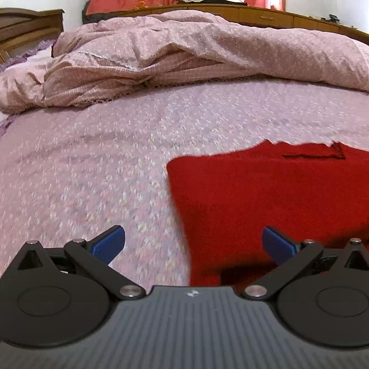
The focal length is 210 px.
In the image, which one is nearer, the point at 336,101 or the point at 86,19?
the point at 336,101

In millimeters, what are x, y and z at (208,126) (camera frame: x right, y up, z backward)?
(44, 105, -376)

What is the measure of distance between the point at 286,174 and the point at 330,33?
846mm

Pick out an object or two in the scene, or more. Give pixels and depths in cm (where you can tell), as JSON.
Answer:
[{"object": "wooden headboard", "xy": [1, 34]}, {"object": "pink flowered bedsheet", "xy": [95, 176], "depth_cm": 29.6}, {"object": "crumpled pink duvet", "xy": [194, 57], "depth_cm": 47.8}, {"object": "red knitted garment", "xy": [279, 204], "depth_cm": 19.5}]

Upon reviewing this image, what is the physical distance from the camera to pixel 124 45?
491 millimetres

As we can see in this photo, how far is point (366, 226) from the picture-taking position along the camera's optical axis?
6.33 inches

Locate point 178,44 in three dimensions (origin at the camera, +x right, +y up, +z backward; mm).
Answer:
(-20, 343, -439)

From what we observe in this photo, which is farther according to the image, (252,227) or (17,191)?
(17,191)

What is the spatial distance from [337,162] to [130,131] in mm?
341

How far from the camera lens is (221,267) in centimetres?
15.8

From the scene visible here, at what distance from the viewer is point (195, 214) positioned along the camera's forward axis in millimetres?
188

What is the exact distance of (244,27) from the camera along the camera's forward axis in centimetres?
46.4

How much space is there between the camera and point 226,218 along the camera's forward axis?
18.4 centimetres

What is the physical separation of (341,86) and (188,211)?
0.724 m

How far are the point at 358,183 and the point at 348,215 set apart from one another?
6.5cm

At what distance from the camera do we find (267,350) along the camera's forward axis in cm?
3.6

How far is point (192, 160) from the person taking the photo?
0.249 metres

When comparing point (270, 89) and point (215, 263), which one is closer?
point (215, 263)
